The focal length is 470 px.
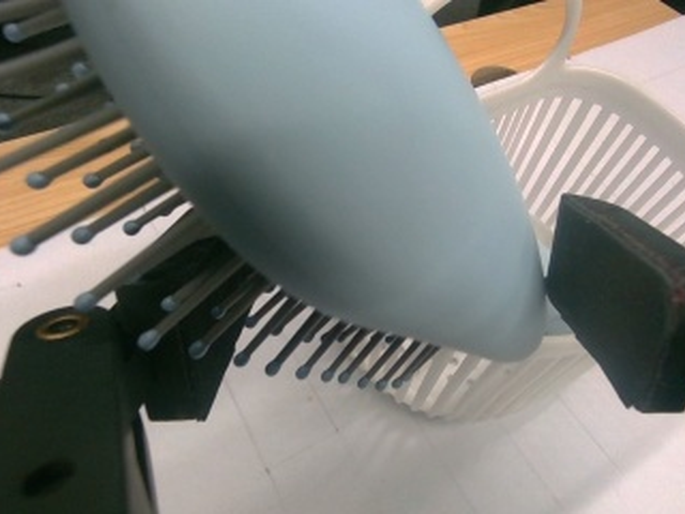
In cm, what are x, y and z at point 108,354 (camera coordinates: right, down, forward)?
(-3.3, 1.4, 6.7)

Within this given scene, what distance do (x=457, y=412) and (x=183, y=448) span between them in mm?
107

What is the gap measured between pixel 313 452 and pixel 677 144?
0.183 metres

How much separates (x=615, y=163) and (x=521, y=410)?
112 mm

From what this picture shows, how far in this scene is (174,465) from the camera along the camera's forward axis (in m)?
0.180

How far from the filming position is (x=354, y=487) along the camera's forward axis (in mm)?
177

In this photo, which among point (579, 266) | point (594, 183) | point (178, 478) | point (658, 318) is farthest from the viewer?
point (594, 183)

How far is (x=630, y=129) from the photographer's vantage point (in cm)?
17.9

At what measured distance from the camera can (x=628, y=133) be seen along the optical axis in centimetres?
18.7

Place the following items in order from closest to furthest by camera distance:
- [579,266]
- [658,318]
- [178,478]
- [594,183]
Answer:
[658,318] < [579,266] < [178,478] < [594,183]

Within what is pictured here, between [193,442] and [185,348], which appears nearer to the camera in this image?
[185,348]

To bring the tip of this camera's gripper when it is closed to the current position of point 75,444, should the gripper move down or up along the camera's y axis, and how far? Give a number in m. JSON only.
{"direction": "down", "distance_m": 0.025}

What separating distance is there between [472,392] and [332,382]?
65 millimetres

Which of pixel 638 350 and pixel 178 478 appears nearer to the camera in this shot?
pixel 638 350

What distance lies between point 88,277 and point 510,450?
0.664ft

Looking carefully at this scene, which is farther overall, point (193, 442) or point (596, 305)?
point (193, 442)

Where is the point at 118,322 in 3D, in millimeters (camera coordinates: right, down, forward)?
(-36, 11, 78)

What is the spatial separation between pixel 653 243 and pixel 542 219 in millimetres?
156

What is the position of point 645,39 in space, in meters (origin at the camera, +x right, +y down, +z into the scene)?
(0.256, -0.184, 0.371)

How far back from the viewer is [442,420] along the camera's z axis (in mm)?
192

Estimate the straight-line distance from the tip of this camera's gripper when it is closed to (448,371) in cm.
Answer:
6.2

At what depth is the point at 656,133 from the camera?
170mm

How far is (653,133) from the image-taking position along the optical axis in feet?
0.560

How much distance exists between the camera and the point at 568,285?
0.098 m

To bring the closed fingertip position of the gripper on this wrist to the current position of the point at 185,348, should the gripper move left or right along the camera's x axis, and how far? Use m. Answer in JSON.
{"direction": "left", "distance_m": 0.039}

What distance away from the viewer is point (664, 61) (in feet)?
1.161

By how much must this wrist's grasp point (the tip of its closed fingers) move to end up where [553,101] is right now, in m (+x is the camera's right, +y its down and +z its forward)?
(0.075, -0.061, 0.081)
